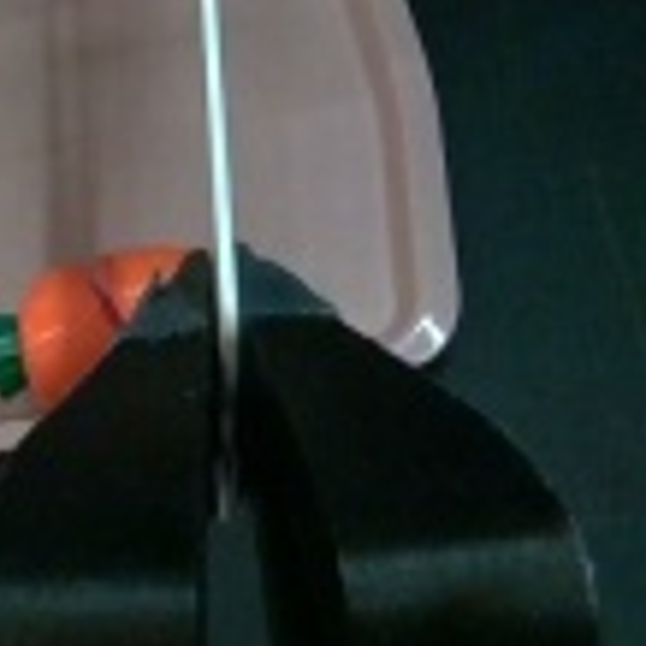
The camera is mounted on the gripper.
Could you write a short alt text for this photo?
A black gripper beside a shiny orange and green object, seen from close up.
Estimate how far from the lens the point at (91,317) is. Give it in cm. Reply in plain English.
28.5cm or so.
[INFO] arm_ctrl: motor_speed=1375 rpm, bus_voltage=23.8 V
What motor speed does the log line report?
1375 rpm
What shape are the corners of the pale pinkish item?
Rounded
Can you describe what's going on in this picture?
A dark gripper reaches in from the bottom of the view, over a pale pinkish board or tray on a dark surface. A rounded orange object with a bit of green at its end sits by the gripper's tip. A thin, light-coloured strip runs down from the top of the photo to the gripper.
